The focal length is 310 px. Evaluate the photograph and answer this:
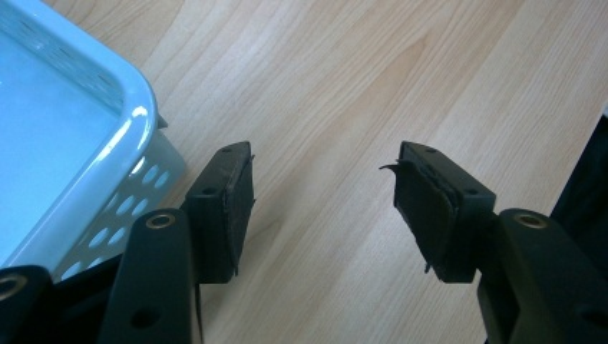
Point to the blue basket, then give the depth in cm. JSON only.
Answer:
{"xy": [136, 108], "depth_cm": 8.2}

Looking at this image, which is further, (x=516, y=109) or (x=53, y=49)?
(x=516, y=109)

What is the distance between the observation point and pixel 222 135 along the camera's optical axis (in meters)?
0.168

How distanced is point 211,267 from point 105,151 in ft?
0.132

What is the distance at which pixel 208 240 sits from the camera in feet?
0.258

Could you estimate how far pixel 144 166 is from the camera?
114 millimetres

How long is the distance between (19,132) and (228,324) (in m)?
0.142

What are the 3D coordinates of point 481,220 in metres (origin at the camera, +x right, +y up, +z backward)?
(0.043, -0.012, -0.076)

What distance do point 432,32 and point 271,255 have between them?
0.169 meters

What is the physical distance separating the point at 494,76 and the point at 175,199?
204 millimetres

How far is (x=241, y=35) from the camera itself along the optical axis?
181 millimetres

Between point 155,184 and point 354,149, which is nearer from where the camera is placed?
point 155,184

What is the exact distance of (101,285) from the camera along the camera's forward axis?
0.068 meters

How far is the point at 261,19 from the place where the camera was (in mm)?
185

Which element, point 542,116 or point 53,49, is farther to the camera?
point 542,116

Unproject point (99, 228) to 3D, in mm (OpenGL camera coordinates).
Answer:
(-73, -20, -111)

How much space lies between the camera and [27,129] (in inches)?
6.13

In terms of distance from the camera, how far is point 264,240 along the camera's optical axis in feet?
0.527
